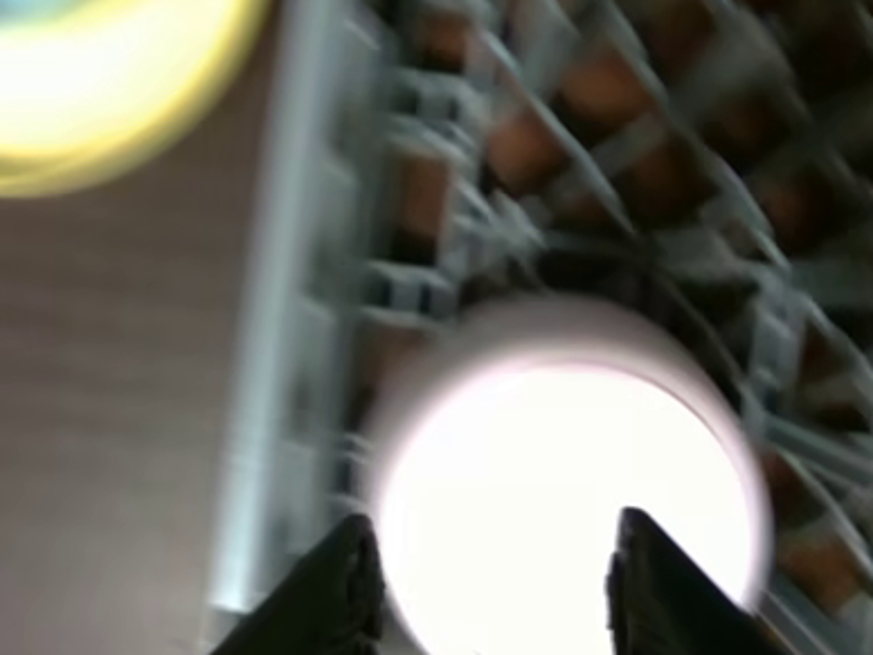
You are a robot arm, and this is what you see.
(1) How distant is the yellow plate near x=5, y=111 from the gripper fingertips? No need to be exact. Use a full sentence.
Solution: The Euclidean distance from the gripper fingertips to the yellow plate is 26 cm.
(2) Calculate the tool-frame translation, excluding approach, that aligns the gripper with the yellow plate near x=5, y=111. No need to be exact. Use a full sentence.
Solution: To line the gripper up with the yellow plate near x=5, y=111 in its own frame, it should move 18 cm to the left and 3 cm up.
